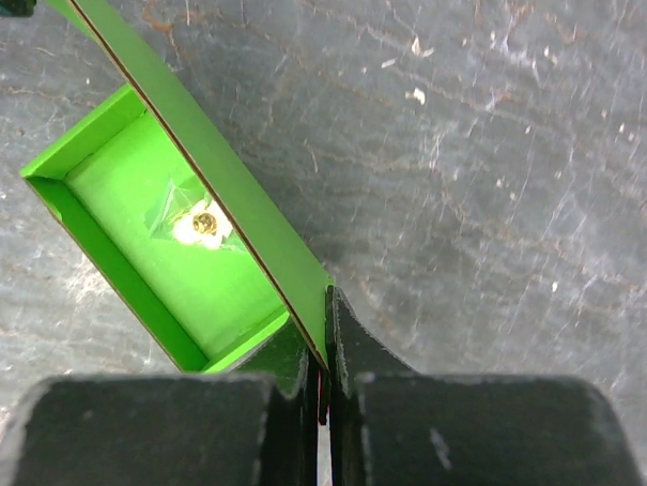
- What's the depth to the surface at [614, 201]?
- 23.2 centimeters.
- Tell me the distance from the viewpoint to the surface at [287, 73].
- 21.3 centimeters.
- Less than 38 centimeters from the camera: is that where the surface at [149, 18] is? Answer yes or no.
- Yes.
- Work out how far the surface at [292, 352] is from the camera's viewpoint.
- 8.8 centimeters.
